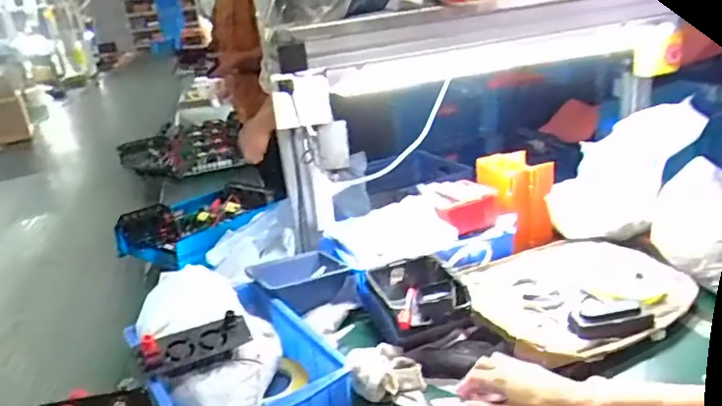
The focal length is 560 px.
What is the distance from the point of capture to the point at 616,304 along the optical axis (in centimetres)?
73.0

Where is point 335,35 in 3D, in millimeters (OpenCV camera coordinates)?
(-35, -224, 745)

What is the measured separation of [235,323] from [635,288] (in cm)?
55.8

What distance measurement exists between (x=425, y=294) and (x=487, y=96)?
224.1cm

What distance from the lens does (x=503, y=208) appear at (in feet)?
3.005

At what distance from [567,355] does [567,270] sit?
20.5 cm

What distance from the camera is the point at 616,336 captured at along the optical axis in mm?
701

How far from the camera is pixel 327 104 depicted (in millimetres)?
860

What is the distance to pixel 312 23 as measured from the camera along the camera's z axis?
28.93 inches

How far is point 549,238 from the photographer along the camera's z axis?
95.4cm

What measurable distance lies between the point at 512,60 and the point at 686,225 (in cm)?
38.8

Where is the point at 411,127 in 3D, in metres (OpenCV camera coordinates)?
(0.091, -0.135, 0.999)

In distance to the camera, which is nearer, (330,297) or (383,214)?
(330,297)

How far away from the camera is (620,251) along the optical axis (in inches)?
34.27

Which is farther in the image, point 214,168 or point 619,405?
point 214,168

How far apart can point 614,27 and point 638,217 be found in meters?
0.317

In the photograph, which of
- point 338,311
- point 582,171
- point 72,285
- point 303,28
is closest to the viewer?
point 303,28

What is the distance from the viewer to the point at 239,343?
71.5cm

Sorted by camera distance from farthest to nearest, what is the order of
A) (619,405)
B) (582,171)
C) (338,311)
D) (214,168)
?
(214,168), (582,171), (338,311), (619,405)

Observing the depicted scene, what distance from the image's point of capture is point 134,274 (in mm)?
1118

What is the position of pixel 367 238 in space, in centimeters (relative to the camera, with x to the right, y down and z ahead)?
(1.2, 6.6, 102.5)

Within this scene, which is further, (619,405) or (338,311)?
(338,311)

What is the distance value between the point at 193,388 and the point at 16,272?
88.1 cm
